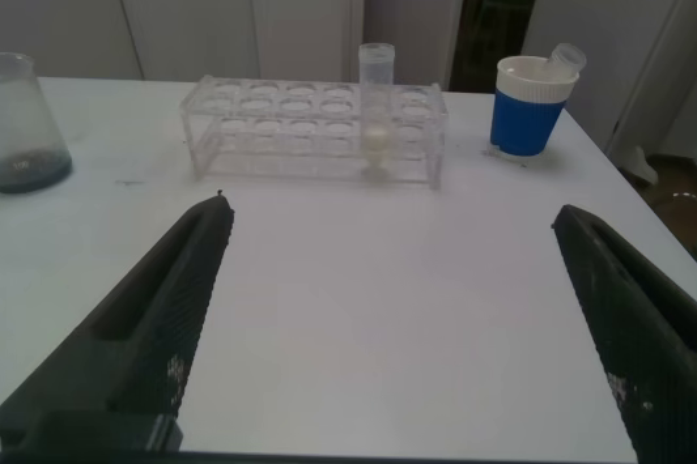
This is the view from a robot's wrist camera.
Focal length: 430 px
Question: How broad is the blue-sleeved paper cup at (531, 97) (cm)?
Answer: 6.6 centimetres.

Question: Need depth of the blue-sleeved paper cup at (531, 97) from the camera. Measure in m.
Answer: 0.404 metres.

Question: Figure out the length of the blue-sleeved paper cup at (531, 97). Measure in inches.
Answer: 4.1 inches.

